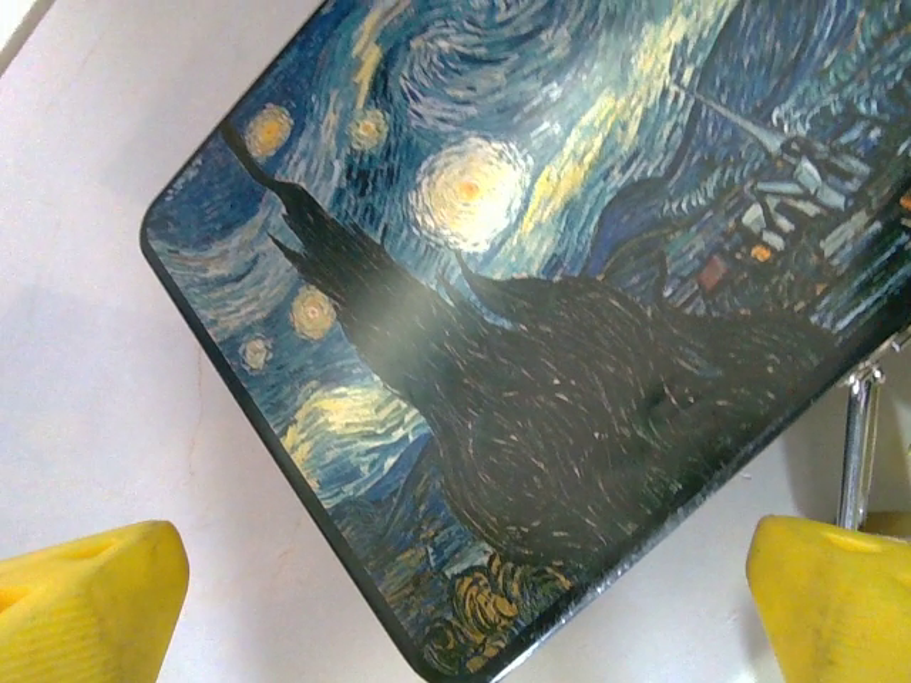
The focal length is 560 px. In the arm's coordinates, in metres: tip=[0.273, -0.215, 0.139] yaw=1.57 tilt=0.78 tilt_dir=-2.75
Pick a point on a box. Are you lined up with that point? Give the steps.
Box: at (541, 285)
Where the gripper would land if lowered straight down: (525, 527)
Gap right in the image ≈ 0.007 m
Gap up in the image ≈ 0.056 m
Image right, in the arm's axes = (cos(yaw), sin(yaw)) = (cos(1.57), sin(1.57)) = (0.001, 1.000)
Image up, in the arm's axes = (-sin(yaw), cos(yaw)) = (-1.000, 0.001)
Move = gap right × image right + gap up × image up = 0.007 × (0.001, 1.000) + 0.056 × (-1.000, 0.001) = (-0.056, 0.007) m
Goal = tip + move = (0.273, -0.215) + (-0.056, 0.007) = (0.217, -0.208) m
Distance to move = √((-0.056)² + 0.007²) = 0.056 m
Lined up (within 0.02 m)? 0.056 ≥ 0.02, so no
